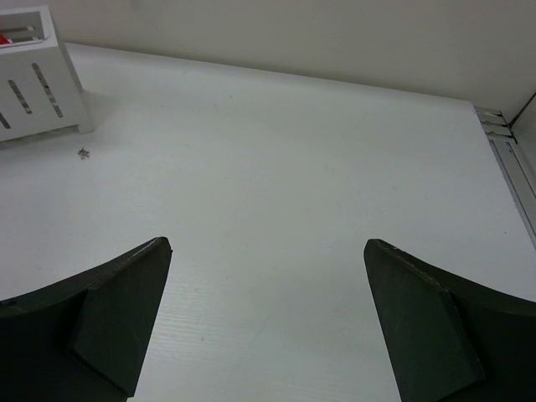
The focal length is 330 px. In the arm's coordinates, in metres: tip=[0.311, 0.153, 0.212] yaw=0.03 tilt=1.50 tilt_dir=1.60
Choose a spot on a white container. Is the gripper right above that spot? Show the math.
White container: pixel (42, 100)
Where the gripper would land: (248, 353)
Offset right in the picture ~ -0.272 m
Offset up in the picture ~ 0.269 m
Picture right, in the arm's axes = (cos(yaw), sin(yaw)) = (cos(0.03), sin(0.03)) = (1.000, 0.030)
Picture up, in the arm's axes = (-sin(yaw), cos(yaw)) = (-0.030, 1.000)
Move = offset right * picture right + offset up * picture up = -0.272 * (1.000, 0.030) + 0.269 * (-0.030, 1.000) = (-0.280, 0.261) m
Target = tip + move = (0.311, 0.153) + (-0.280, 0.261) = (0.031, 0.414) m
Distance to move = sqrt((-0.280)**2 + 0.261**2) = 0.383 m
Lined up (within 0.02 m)? 0.383 >= 0.02, so no
